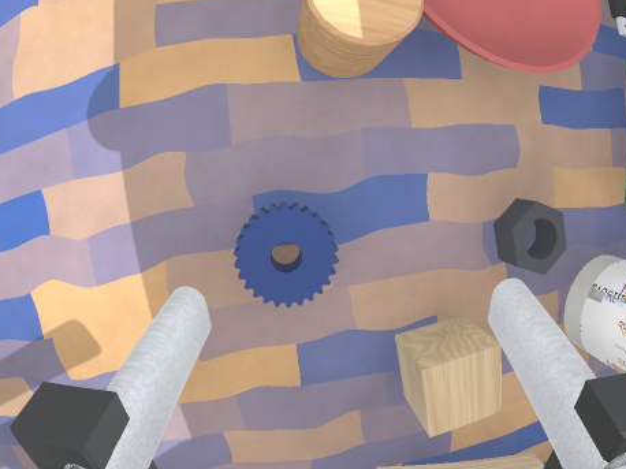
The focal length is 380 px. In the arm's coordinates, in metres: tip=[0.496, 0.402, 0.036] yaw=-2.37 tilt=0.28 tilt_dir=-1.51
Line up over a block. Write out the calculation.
Block: pixel (450, 373)
Going straight down, the gripper lands at: (331, 278)
Error right in the image ≈ 0.043 m
Error up in the image ≈ -0.035 m
Image right, in the arm's axes = (cos(yaw), sin(yaw)) = (cos(-2.37), sin(-2.37)) = (-0.717, -0.697)
Image up, in the arm's axes = (-sin(yaw), cos(yaw)) = (0.697, -0.717)
Move = error right × image right + error up × image up = 0.043 × (-0.717, -0.697) + (-0.035) × (0.697, -0.717) = (-0.055, -0.005) m
Target = tip + move = (0.496, 0.402) + (-0.055, -0.005) = (0.441, 0.397) m
Length of the move = √((-0.055)² + (-0.005)²) = 0.055 m
Lined up already (within 0.02 m)? 0.055 ≥ 0.02, so no
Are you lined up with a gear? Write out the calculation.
Gear: pixel (291, 274)
Going straight down, the gripper lands at: (331, 278)
Error right in the image ≈ -0.017 m
Error up in the image ≈ 0.007 m
Image right, in the arm's axes = (cos(yaw), sin(yaw)) = (cos(-2.37), sin(-2.37)) = (-0.717, -0.697)
Image up, in the arm's axes = (-sin(yaw), cos(yaw)) = (0.697, -0.717)
Move = error right × image right + error up × image up = -0.017 × (-0.717, -0.697) + 0.007 × (0.697, -0.717) = (0.017, 0.007) m
Target = tip + move = (0.496, 0.402) + (0.017, 0.007) = (0.513, 0.409) m
Length of the move = √(0.017² + 0.007²) = 0.018 m
Lined up (within 0.02 m)? 0.018 < 0.02, so yes
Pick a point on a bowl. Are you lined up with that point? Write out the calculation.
Bowl: pixel (510, 0)
Going straight down, the gripper lands at: (331, 278)
Error right in the image ≈ 0.094 m
Error up in the image ≈ 0.138 m
Image right, in the arm's axes = (cos(yaw), sin(yaw)) = (cos(-2.37), sin(-2.37)) = (-0.717, -0.697)
Image up, in the arm's axes = (-sin(yaw), cos(yaw)) = (0.697, -0.717)
Move = error right × image right + error up × image up = 0.094 × (-0.717, -0.697) + 0.138 × (0.697, -0.717) = (0.029, -0.164) m
Target = tip + move = (0.496, 0.402) + (0.029, -0.164) = (0.525, 0.238) m
Length of the move = √(0.029² + (-0.164)²) = 0.167 m
Lined up (within 0.02 m)? 0.167 ≥ 0.02, so no
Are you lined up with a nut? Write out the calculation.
Nut: pixel (544, 235)
Going straight down, the gripper lands at: (331, 278)
Error right in the image ≈ 0.109 m
Error up in the image ≈ 0.016 m
Image right, in the arm's axes = (cos(yaw), sin(yaw)) = (cos(-2.37), sin(-2.37)) = (-0.717, -0.697)
Image up, in the arm's axes = (-sin(yaw), cos(yaw)) = (0.697, -0.717)
Move = error right × image right + error up × image up = 0.109 × (-0.717, -0.697) + 0.016 × (0.697, -0.717) = (-0.067, -0.087) m
Target = tip + move = (0.496, 0.402) + (-0.067, -0.087) = (0.429, 0.315) m
Length of the move = √((-0.067)² + (-0.087)²) = 0.110 m
Lined up (within 0.02 m)? 0.110 ≥ 0.02, so no
